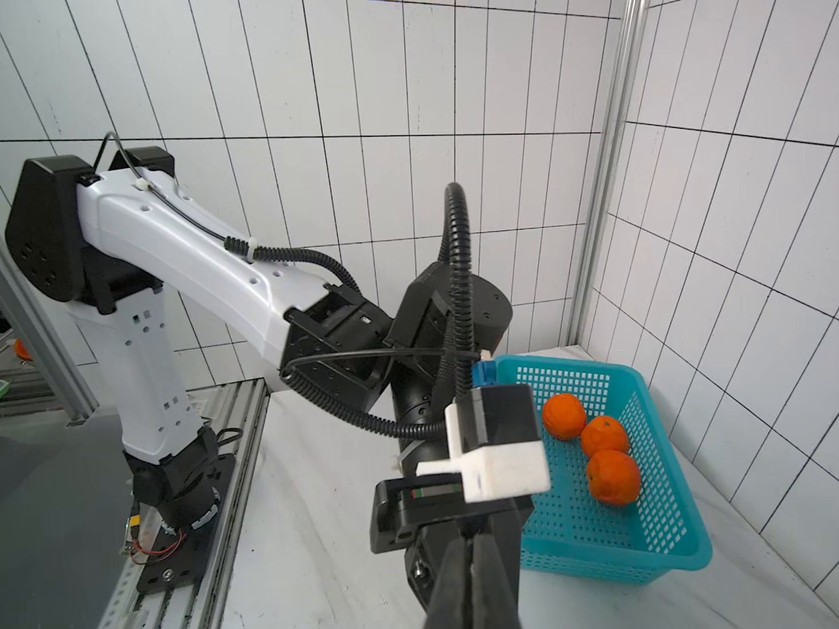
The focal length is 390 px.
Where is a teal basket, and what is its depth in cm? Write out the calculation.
Position in the image: (586, 526)
Opposite edges: (567, 359), (623, 581)
Apparent span = √((623 − 567)² + (581 − 359)²) = 229 px
Actual span ≈ 33.0 cm
Depth = focal length × actual span ÷ apparent span = 390 × 33.0 ÷ 229 = 56.2 cm
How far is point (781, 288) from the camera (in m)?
0.49
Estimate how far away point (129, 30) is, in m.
0.50
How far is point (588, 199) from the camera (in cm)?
81.9
